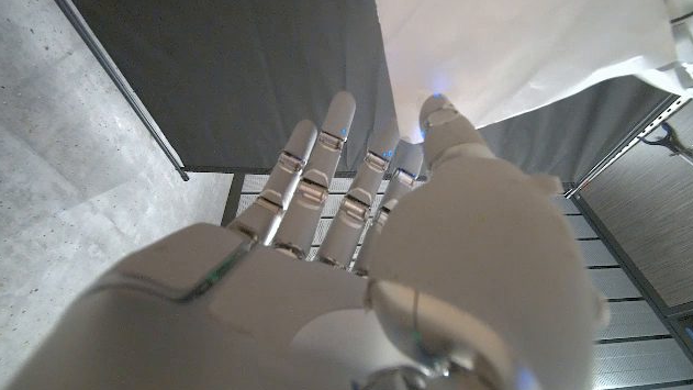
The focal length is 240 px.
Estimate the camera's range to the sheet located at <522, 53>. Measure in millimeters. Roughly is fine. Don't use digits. one hundred sixteen millimetres
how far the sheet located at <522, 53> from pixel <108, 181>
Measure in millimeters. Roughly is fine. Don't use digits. nine hundred ninety-five millimetres
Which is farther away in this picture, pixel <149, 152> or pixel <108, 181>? pixel <149, 152>
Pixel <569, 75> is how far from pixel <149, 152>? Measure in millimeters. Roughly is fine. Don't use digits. one thousand one hundred forty-five millimetres
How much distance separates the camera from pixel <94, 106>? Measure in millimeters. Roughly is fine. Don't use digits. six hundred ninety-four millimetres
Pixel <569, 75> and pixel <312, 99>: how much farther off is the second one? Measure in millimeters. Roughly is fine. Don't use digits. five hundred seventy-six millimetres
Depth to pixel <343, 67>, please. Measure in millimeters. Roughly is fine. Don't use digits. six hundred thirty-one millimetres
